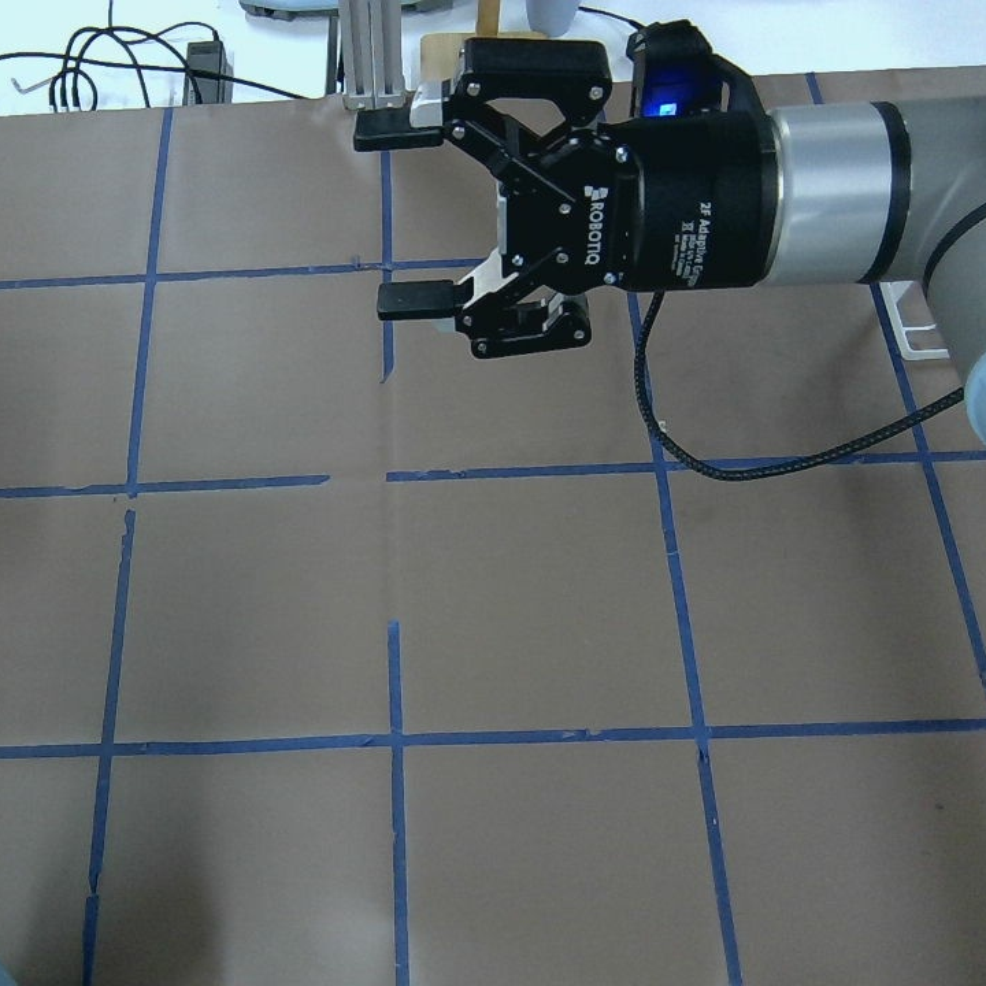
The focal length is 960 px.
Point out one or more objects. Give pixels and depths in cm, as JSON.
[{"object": "aluminium frame post", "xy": [371, 30], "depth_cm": 97.3}]
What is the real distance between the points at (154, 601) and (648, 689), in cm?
43.0
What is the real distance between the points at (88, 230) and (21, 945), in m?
0.70
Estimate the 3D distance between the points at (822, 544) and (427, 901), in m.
0.45
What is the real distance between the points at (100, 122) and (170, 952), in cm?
86.9
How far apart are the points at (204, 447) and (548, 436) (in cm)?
32.4
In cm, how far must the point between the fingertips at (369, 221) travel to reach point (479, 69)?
9.1
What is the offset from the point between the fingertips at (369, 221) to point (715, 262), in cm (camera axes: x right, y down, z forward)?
14.6, 2.8, -3.6
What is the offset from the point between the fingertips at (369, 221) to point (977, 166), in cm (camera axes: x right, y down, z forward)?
23.6, -0.2, -6.8
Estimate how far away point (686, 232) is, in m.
0.39
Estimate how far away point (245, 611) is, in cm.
83.6
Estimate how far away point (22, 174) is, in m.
1.06
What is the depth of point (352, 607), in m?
0.83
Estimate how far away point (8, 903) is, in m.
0.75
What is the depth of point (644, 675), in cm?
79.7
